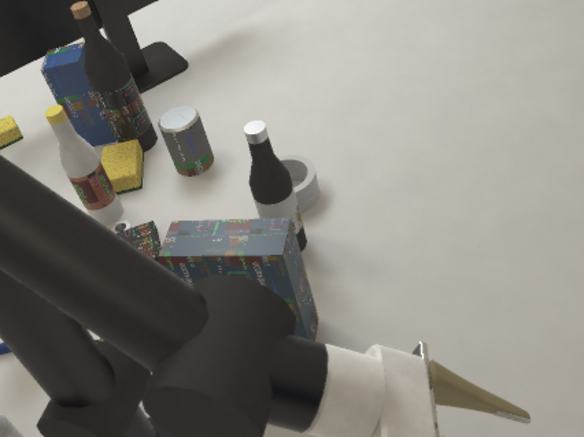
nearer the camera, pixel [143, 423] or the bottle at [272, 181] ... pixel [143, 423]
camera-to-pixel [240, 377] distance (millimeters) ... 454
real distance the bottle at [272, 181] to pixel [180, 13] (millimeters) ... 937
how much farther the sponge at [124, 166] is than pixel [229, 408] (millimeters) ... 796
